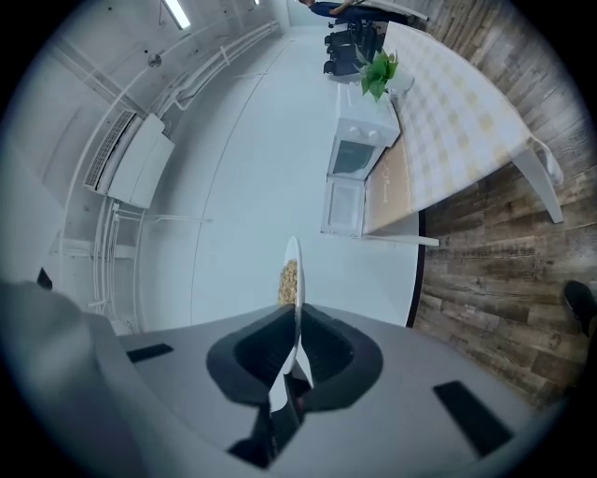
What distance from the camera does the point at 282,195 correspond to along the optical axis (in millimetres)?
1180

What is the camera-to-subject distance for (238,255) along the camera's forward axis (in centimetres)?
114.2

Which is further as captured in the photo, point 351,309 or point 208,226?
point 208,226

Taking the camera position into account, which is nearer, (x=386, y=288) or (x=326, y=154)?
(x=386, y=288)

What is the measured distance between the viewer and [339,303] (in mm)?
1022

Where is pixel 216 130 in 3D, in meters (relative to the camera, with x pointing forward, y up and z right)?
(1.405, 1.367, -1.038)

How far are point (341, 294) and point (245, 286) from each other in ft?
2.57

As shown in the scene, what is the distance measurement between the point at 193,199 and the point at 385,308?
211.0 cm

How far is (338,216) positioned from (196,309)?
1515 mm

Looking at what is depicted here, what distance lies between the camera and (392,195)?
0.49m

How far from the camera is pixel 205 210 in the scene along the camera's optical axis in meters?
1.24

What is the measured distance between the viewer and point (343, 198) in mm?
805

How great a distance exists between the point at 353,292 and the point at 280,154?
1396 millimetres

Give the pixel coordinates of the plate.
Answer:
(295, 271)

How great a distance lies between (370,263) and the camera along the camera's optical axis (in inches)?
41.01

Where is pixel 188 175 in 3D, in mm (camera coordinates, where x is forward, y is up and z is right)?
(1333, 711, -1276)

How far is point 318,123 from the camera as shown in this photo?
1.28 m

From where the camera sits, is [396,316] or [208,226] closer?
[396,316]
